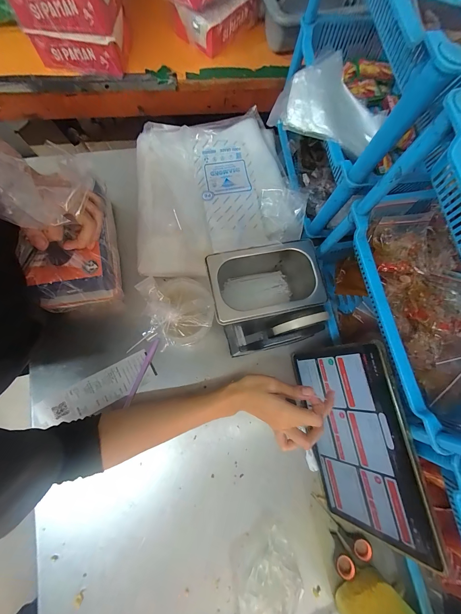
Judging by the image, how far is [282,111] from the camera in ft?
1.258

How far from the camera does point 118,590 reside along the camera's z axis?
369 mm

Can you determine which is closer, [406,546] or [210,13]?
[406,546]

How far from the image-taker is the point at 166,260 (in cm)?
46.7

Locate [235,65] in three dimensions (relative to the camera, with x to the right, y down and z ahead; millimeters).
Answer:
(12, -580, 621)

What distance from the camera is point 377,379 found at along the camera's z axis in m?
0.330

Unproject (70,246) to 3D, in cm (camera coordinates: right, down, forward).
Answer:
(-21.4, -8.1, 34.5)

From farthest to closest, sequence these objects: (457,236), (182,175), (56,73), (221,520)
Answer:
(56,73) → (182,175) → (221,520) → (457,236)

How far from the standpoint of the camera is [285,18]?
1.754 feet

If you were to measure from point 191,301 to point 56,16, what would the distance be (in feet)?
2.044

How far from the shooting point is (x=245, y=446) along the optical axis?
432 mm

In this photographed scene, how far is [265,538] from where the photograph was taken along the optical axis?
1.310 feet

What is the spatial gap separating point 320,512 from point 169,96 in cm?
91.2

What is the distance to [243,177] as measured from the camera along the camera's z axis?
19.85 inches

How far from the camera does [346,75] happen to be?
0.437 meters

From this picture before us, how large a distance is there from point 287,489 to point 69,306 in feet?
1.517

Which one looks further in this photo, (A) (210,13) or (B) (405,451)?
(A) (210,13)

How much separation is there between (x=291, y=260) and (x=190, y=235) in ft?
0.600

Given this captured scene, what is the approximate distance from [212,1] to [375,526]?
102.5 cm

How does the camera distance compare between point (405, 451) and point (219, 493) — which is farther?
point (219, 493)

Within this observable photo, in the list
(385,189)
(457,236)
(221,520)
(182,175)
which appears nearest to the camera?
(457,236)

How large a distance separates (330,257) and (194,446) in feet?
1.350

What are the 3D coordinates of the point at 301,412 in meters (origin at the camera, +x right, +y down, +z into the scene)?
(0.093, 0.139, 0.340)
